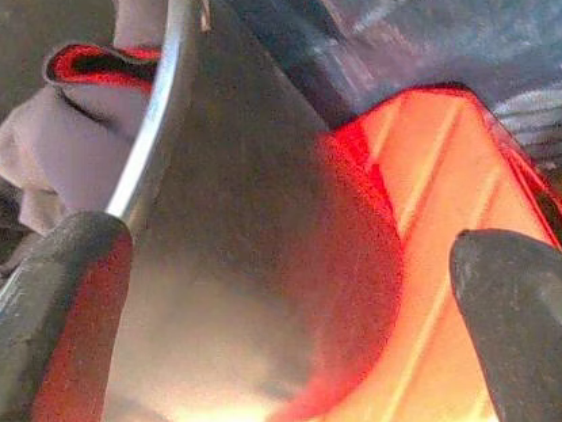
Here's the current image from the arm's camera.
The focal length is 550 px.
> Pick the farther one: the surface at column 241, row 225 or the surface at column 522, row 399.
surface at column 241, row 225
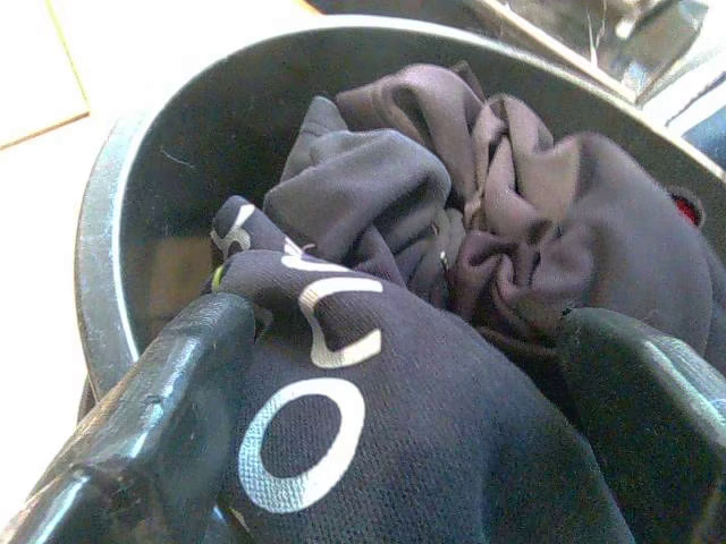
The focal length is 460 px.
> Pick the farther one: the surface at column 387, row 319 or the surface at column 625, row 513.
surface at column 387, row 319
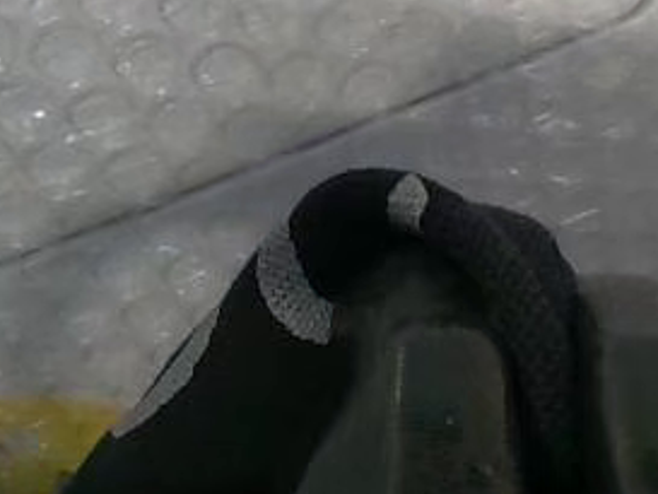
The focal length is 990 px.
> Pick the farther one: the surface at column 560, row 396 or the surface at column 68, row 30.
surface at column 68, row 30
